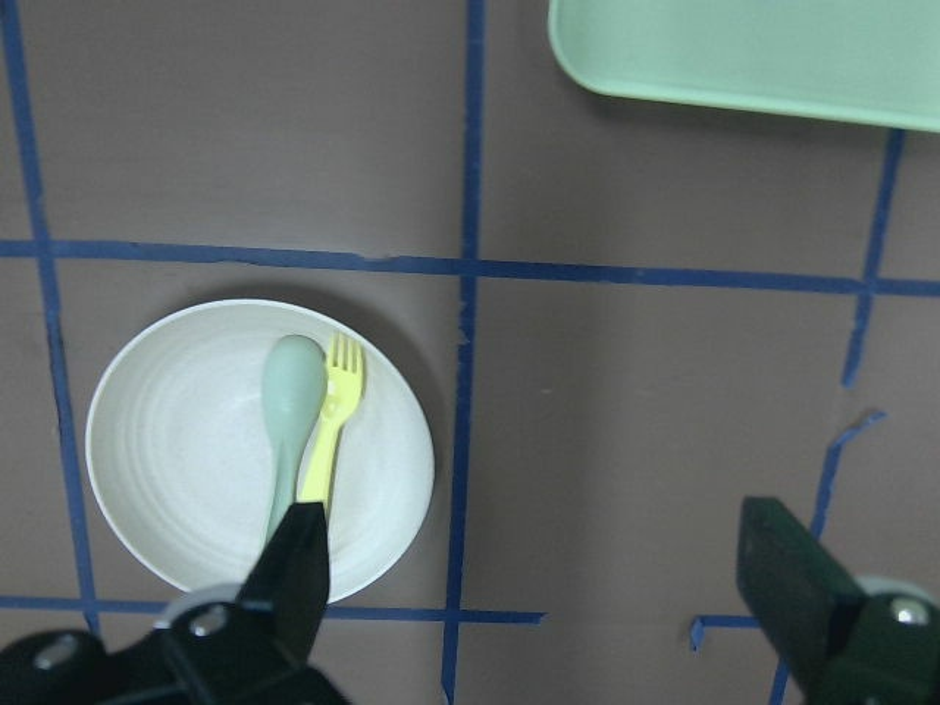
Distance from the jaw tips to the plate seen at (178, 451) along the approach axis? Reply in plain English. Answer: In the gripper's forward direction, the gap from the tips to the plate seen at (178, 451) measures 9.8 inches.
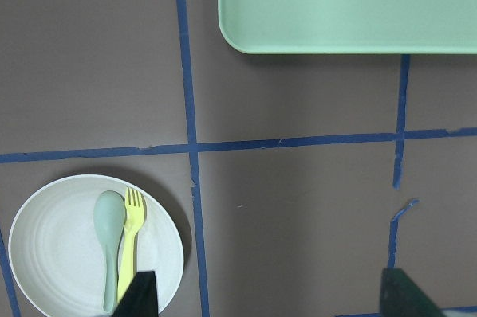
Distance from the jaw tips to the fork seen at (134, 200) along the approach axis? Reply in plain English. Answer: In the gripper's forward direction, the gap from the tips to the fork seen at (134, 200) measures 10.3 inches.
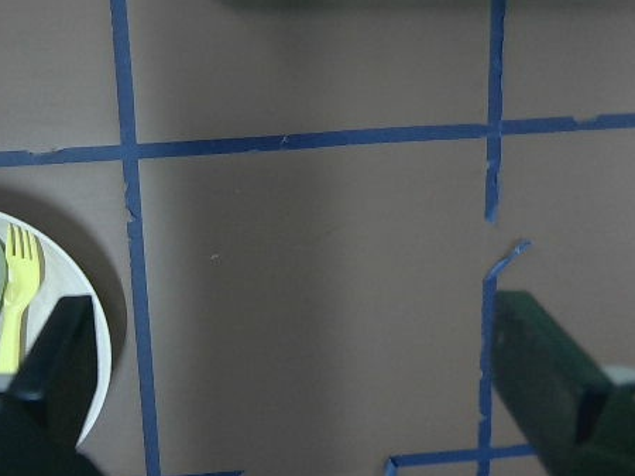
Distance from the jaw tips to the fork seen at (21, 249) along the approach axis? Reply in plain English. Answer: In the gripper's forward direction, the gap from the tips to the fork seen at (21, 249) measures 9.6 inches.
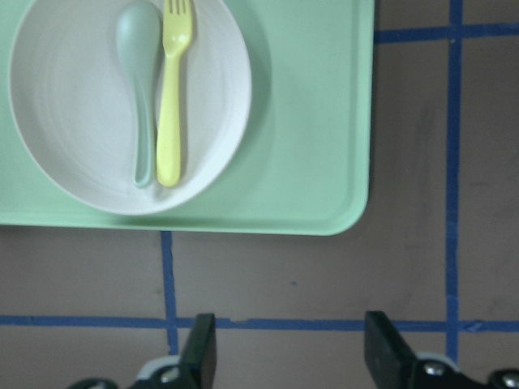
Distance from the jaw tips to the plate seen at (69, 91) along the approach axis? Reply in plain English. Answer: In the gripper's forward direction, the gap from the tips to the plate seen at (69, 91) measures 6.7 inches.
